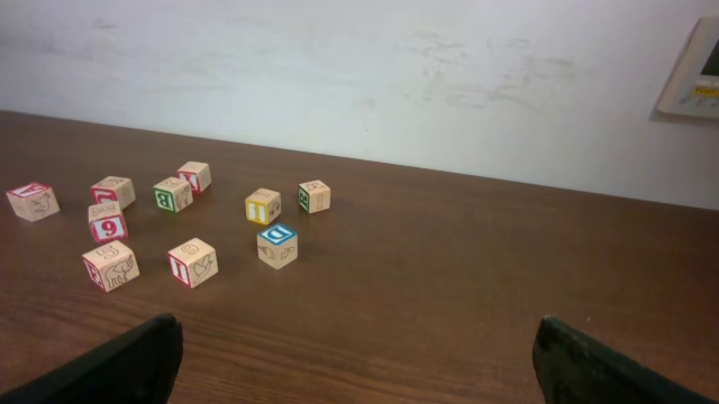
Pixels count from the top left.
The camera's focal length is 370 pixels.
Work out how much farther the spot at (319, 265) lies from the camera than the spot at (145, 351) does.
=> About 304 mm
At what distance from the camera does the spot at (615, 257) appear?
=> About 445 mm
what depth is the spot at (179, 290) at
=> About 335 mm
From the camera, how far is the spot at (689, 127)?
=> About 532 mm
